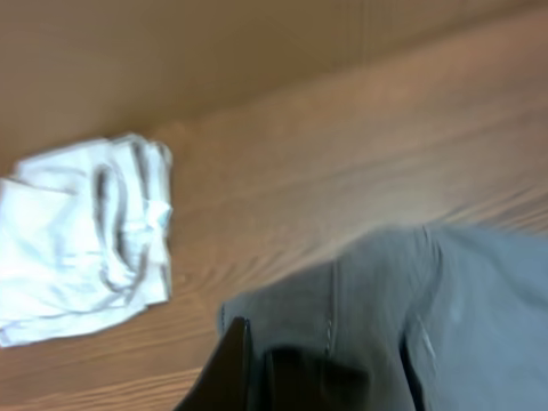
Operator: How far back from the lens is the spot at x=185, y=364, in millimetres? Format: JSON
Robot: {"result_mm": 466}
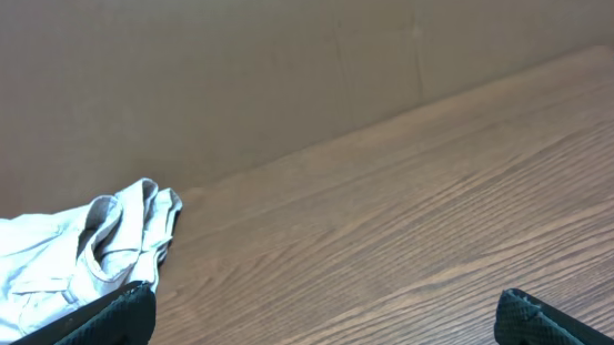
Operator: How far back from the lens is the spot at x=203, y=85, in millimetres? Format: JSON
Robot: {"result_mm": 554}
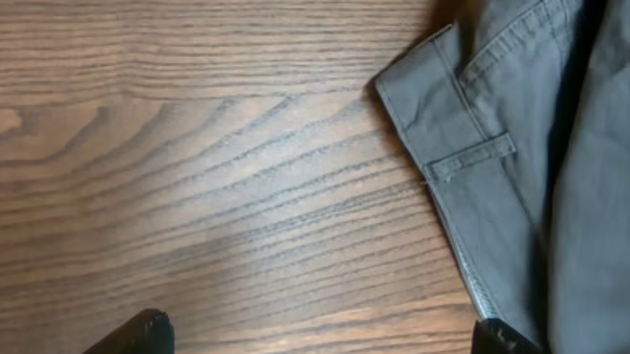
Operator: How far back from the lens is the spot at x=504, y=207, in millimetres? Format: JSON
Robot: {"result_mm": 285}
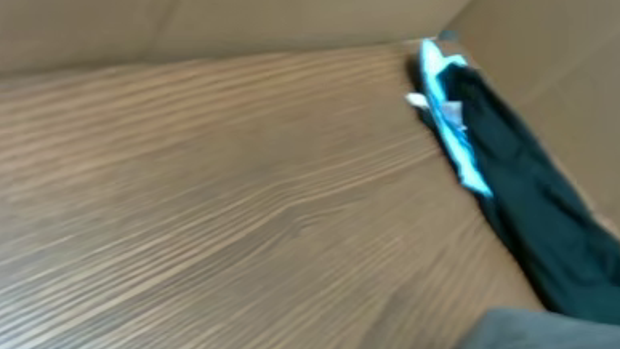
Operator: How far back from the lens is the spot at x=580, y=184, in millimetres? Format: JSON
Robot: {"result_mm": 858}
